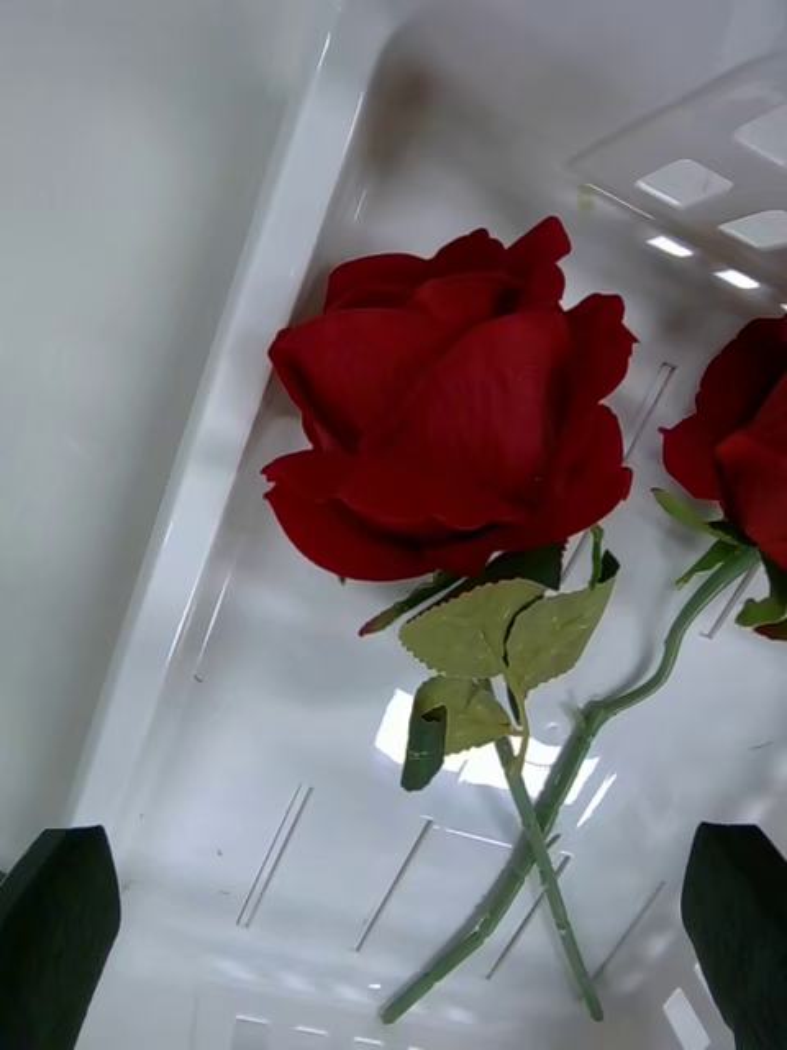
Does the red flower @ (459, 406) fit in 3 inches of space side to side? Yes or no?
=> Yes
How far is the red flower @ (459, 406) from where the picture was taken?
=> 4.6 inches
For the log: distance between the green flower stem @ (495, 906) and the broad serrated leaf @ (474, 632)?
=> 6.6 inches
